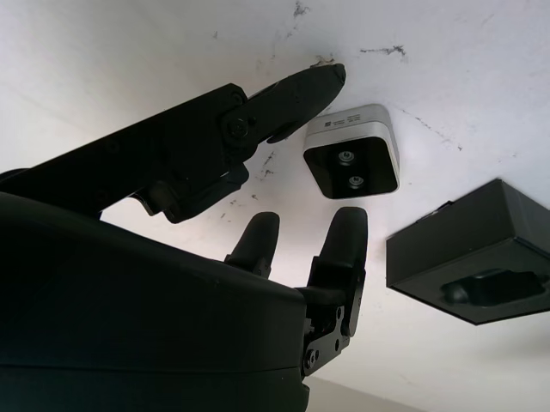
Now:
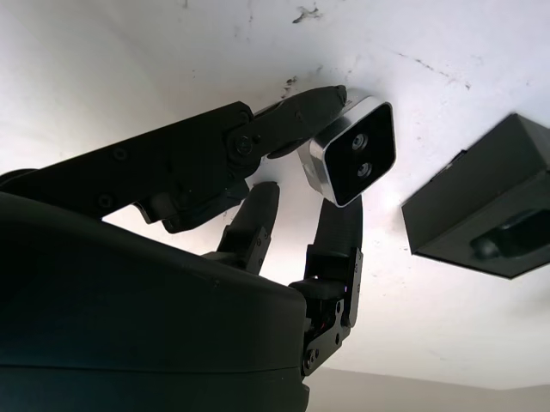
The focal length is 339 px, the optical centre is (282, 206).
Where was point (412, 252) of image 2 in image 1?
[388, 286]
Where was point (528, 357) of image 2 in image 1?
[492, 398]
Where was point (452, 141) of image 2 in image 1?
[440, 191]
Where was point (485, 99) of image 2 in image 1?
[475, 162]
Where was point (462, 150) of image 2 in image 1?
[449, 201]
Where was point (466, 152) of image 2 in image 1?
[452, 203]
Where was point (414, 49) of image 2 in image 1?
[415, 108]
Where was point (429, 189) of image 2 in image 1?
[413, 229]
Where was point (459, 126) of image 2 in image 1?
[448, 180]
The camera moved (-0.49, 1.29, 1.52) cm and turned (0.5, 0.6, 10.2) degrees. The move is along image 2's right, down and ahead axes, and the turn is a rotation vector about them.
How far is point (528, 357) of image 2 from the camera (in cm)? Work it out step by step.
In image 1: (492, 398)
Lens distortion: small
Corrected for the turn = (492, 398) rotated by (-0.5, -0.6, -10.2) degrees = (519, 361)
Disparity in x = 519 - 528 = -9 px, too small to triangulate
Depth by eye ≈ 55.4 cm
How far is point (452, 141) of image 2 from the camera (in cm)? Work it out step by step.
In image 1: (440, 191)
Lens distortion: small
Corrected for the turn = (440, 191) rotated by (-0.5, -0.6, -10.2) degrees = (431, 167)
Disparity in y = 167 - 141 = 26 px
Pixels from centre = 167 - 206 = -39 px
Depth = (focal length · move down - pixels from centre · move ahead) / disparity = (339 · 1.29 - (-39) · 1.52) / 26 = (437.31 - (-59.28)) / 26 = 496.59 / 26 = 19.1 cm
